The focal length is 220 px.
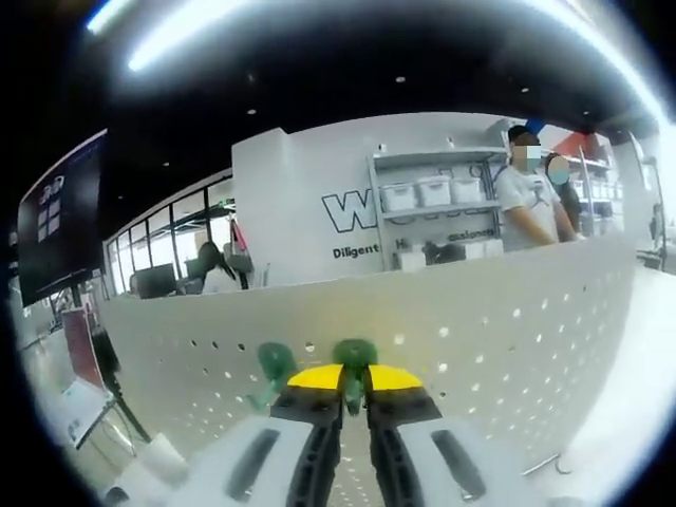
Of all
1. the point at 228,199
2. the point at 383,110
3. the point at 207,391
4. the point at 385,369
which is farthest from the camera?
the point at 228,199

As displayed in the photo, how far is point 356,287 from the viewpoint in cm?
11.4

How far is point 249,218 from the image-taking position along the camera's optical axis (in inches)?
98.31

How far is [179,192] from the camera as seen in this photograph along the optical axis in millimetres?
3265

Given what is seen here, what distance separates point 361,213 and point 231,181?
2.35m

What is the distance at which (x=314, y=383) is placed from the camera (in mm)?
86

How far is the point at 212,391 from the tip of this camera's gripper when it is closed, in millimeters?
144

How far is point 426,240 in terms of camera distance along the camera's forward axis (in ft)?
8.06

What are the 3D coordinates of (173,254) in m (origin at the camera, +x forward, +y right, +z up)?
(3.453, -3.589, 0.113)

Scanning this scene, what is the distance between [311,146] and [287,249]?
1.33 metres

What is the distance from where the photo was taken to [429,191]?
187.0 cm

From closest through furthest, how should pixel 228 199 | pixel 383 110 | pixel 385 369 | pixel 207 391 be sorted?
pixel 385 369 → pixel 207 391 → pixel 383 110 → pixel 228 199

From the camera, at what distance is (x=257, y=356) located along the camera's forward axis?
127mm

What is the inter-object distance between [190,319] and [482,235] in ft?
9.34

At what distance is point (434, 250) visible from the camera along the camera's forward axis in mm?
2212

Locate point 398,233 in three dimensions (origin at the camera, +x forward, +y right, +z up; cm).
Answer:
(247.5, 53.0, 28.9)

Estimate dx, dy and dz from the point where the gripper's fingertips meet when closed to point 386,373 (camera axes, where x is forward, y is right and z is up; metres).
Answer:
(-0.028, 0.006, -0.001)

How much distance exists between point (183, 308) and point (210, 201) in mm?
4082

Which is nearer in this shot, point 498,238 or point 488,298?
point 488,298

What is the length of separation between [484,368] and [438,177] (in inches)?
80.56

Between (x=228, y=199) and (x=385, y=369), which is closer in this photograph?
(x=385, y=369)

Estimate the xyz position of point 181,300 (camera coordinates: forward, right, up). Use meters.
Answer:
(0.128, -0.126, -0.030)

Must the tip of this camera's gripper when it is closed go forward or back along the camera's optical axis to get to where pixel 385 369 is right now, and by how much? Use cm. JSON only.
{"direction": "back", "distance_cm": 2.3}

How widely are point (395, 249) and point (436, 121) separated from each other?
1743 millimetres

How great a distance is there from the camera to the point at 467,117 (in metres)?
2.23

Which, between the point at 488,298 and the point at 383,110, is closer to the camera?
the point at 488,298

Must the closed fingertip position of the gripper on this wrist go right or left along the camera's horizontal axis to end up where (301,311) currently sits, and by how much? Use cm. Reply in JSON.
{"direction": "left", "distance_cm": 3.9}
